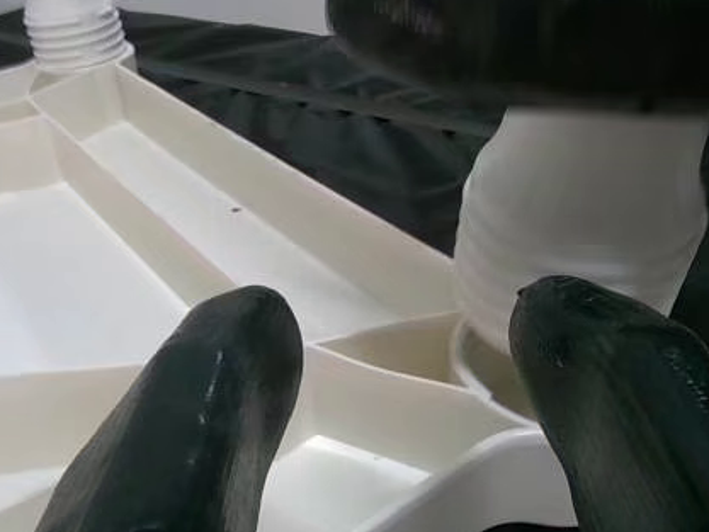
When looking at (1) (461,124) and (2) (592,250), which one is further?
(1) (461,124)

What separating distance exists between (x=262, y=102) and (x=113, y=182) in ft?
0.453

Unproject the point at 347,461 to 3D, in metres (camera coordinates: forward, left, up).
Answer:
(0.170, 0.002, -0.048)

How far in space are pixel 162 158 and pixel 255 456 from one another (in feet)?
0.905

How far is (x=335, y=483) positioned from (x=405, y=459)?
0.058 ft

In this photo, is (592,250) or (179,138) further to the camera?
(179,138)

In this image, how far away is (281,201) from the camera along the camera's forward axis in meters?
0.264

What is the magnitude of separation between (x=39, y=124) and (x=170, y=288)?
0.401 feet

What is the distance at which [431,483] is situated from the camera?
135 millimetres

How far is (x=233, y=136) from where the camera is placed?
0.285 metres

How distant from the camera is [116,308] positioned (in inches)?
8.88

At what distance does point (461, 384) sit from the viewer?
0.153 m

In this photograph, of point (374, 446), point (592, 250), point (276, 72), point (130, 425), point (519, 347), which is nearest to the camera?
point (130, 425)

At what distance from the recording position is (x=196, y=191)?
0.303 metres

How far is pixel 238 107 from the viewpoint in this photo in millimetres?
378

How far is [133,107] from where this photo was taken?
13.83 inches

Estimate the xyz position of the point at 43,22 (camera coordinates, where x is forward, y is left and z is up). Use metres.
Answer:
(0.335, 0.151, 0.119)

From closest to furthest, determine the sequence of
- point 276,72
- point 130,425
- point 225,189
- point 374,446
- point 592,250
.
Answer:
point 130,425, point 592,250, point 374,446, point 225,189, point 276,72

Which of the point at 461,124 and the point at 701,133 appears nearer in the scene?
the point at 701,133

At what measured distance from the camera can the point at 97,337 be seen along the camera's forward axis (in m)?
0.213

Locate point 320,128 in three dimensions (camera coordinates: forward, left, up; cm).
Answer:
(35.4, 1.7, 7.1)

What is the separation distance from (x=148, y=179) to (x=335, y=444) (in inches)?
7.25
